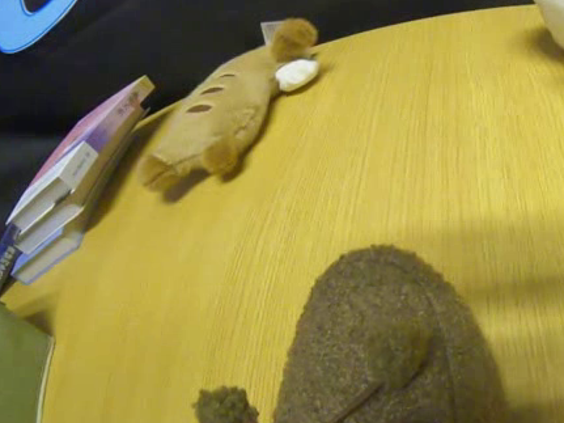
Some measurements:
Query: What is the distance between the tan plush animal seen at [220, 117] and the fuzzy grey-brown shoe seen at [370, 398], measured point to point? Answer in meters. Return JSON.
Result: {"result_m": 0.334}
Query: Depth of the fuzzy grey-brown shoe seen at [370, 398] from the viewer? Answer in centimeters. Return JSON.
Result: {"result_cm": 11.7}
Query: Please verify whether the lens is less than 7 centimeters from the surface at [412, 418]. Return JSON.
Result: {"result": false}
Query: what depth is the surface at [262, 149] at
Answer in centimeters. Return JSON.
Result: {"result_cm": 41.6}
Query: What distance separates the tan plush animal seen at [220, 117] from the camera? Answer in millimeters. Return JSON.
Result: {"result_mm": 394}
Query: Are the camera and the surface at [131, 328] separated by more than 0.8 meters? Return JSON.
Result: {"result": false}
